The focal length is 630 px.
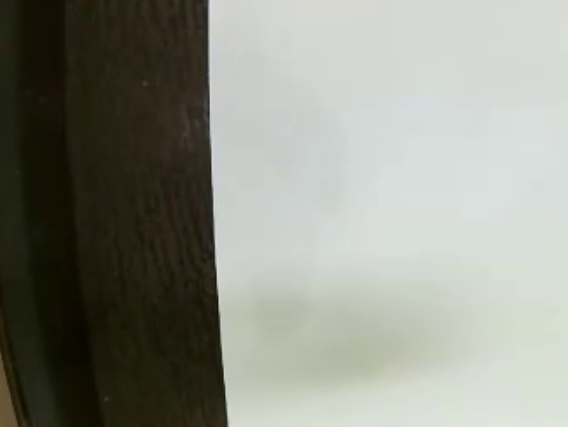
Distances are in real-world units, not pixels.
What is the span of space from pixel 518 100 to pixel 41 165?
13.6 centimetres

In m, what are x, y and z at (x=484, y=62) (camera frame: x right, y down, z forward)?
(0.057, -0.045, 0.175)

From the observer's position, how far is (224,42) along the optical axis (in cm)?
15.8

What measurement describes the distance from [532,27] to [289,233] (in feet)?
0.314

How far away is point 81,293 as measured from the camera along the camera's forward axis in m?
0.163

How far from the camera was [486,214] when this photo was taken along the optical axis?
187 millimetres

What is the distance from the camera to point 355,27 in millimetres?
164

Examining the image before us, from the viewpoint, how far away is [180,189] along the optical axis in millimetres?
164

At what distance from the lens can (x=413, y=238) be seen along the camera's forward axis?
184 mm

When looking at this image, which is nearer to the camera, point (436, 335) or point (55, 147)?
point (55, 147)

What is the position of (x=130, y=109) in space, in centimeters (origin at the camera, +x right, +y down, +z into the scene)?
(-3.9, -2.7, 15.6)

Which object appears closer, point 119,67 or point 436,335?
point 119,67

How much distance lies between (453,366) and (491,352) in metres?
0.015

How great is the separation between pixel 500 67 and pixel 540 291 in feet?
0.255

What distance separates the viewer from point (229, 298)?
17.5 cm

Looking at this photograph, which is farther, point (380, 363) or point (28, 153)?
point (380, 363)

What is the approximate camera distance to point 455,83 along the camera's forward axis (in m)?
0.174
